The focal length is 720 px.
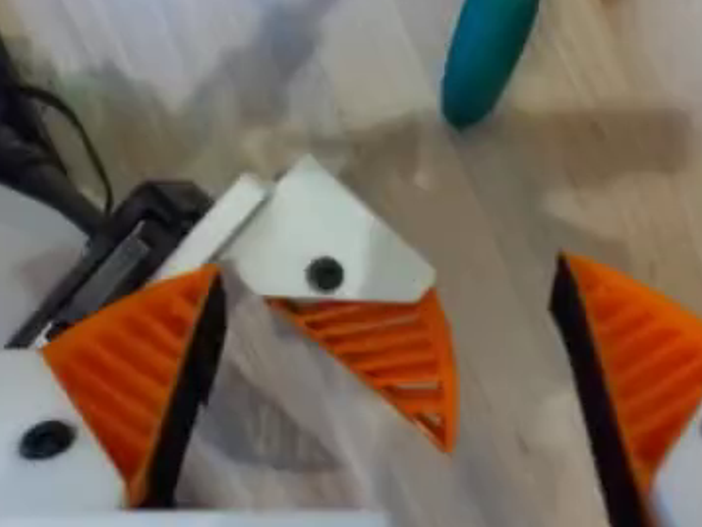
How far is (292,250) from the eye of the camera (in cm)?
20.9

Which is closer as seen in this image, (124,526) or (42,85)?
(124,526)

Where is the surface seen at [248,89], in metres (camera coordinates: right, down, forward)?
(-0.053, -0.091, 0.373)

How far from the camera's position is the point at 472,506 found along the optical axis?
0.398 metres

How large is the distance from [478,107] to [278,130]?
10.5 cm

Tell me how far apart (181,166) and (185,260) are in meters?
0.201

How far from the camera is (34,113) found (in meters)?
0.385

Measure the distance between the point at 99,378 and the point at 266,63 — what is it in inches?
10.36

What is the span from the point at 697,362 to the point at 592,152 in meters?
0.242

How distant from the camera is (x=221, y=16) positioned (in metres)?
0.369

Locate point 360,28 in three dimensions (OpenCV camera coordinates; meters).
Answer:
(0.005, -0.119, 0.361)

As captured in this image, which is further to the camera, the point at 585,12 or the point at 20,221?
the point at 585,12

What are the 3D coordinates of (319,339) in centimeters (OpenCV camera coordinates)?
(-1.0, 2.3, 22.3)

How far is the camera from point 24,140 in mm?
379

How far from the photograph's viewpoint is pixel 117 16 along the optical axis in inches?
14.79

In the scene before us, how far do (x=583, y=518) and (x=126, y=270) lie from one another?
0.992 feet

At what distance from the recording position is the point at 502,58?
330 mm

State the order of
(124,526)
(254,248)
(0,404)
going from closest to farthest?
(124,526), (0,404), (254,248)

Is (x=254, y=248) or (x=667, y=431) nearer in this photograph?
(x=667, y=431)

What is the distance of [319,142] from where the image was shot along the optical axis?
37.3cm

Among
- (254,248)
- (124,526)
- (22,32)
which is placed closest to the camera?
(124,526)

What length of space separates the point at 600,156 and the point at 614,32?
0.199 feet

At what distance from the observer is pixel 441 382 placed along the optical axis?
0.734 ft
